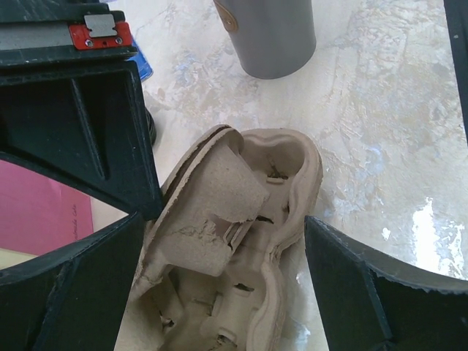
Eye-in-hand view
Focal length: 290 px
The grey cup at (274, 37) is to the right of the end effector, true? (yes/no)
Yes
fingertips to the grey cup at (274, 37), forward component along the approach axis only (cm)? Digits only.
25.2
